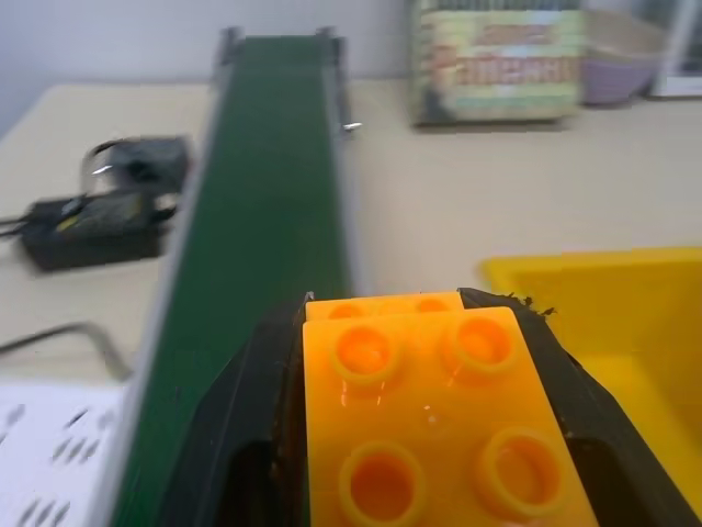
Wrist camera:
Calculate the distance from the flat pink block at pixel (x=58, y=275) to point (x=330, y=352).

not visible

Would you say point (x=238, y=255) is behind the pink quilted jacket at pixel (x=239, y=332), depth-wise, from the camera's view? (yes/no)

not in the image

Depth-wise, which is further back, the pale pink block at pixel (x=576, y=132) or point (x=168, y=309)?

not in frame

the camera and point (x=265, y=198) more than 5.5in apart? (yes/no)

yes

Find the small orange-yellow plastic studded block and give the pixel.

(x=439, y=423)

